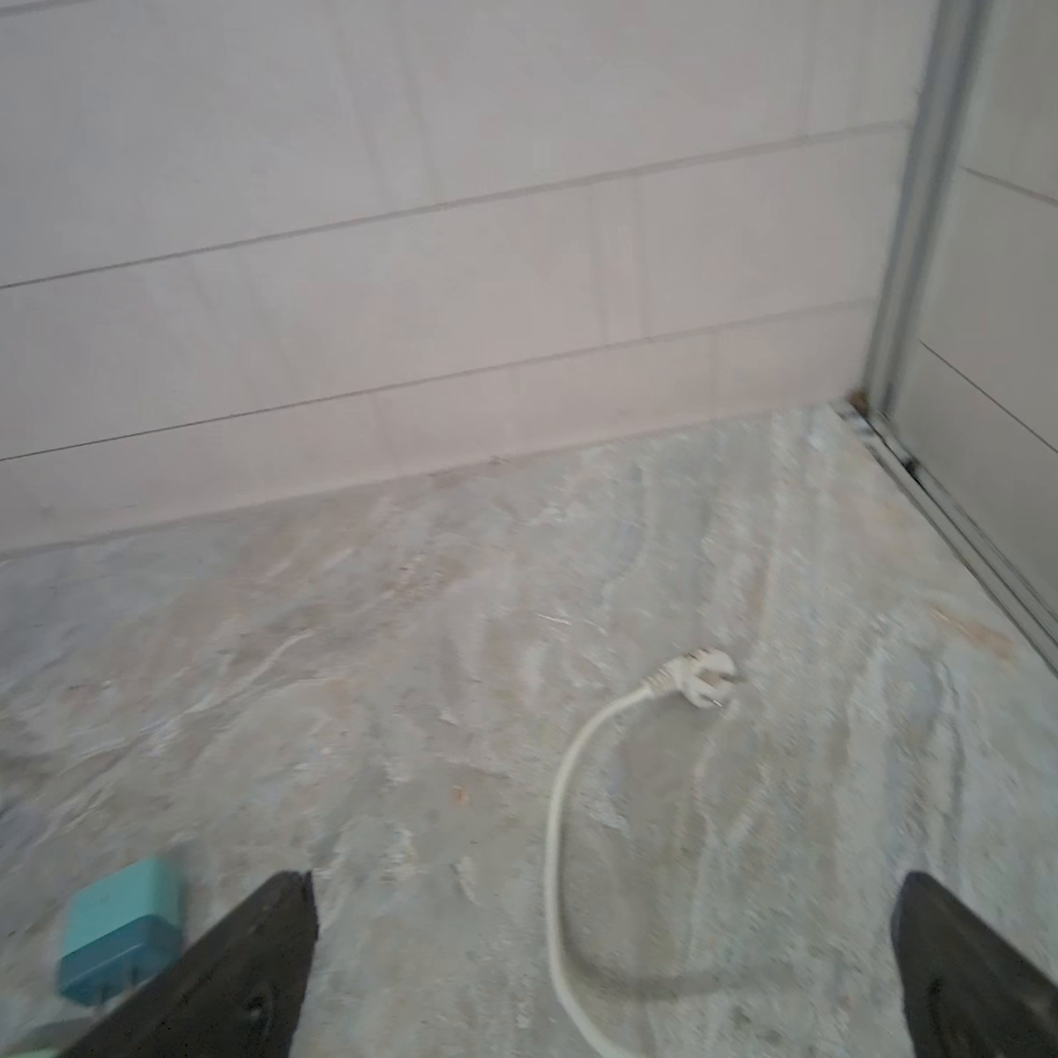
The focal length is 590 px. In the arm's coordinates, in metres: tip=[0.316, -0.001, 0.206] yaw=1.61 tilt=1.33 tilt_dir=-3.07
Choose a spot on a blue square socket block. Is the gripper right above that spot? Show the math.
Blue square socket block: at (121, 945)
Going straight down, the gripper lands: below the picture
Offset right in the picture ≈ -0.236 m
Offset up in the picture ≈ 0.064 m
Picture right, in the arm's axes = (cos(yaw), sin(yaw)) = (cos(1.61), sin(1.61)) = (-0.039, 0.999)
Picture up, in the arm's axes = (-sin(yaw), cos(yaw)) = (-0.999, -0.039)
Move = offset right * picture right + offset up * picture up = -0.236 * (-0.039, 0.999) + 0.064 * (-0.999, -0.039) = (-0.055, -0.238) m
Target = tip + move = (0.316, -0.001) + (-0.055, -0.238) = (0.261, -0.239) m
Distance to move = sqrt((-0.055)^2 + (-0.238)^2) = 0.244 m
Lined up (within 0.02 m)? 0.244 >= 0.02, so no
